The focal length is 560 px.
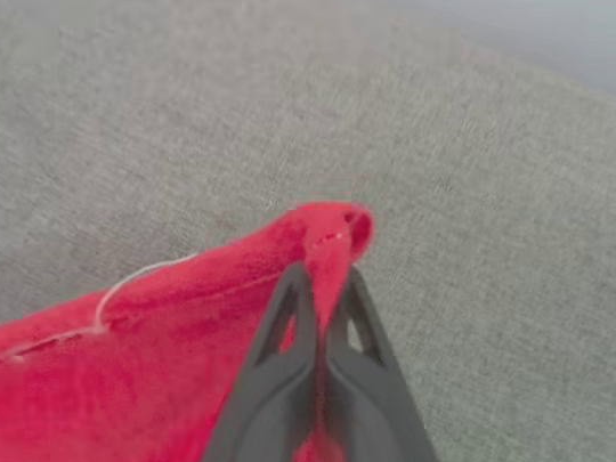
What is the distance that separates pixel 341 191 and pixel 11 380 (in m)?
0.110

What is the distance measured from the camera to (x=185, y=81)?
20.4cm

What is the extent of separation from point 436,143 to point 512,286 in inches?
2.18

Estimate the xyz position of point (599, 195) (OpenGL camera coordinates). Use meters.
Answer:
(0.101, 0.012, -0.194)

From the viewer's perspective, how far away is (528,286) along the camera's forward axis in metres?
0.180

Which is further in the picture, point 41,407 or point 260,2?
point 260,2

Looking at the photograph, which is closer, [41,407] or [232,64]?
[41,407]

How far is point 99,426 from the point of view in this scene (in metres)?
0.149

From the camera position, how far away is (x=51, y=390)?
0.498 feet

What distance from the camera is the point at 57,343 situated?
6.13 inches

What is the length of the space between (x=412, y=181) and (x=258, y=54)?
77 mm

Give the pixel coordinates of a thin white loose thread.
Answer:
(104, 300)

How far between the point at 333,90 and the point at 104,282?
0.337ft

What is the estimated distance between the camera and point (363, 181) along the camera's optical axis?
191 mm

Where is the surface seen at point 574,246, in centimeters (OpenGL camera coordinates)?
(8.7, -0.5, -18.6)

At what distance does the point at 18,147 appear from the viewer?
192mm

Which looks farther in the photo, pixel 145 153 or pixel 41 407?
pixel 145 153

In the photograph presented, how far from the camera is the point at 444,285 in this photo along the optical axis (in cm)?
17.9
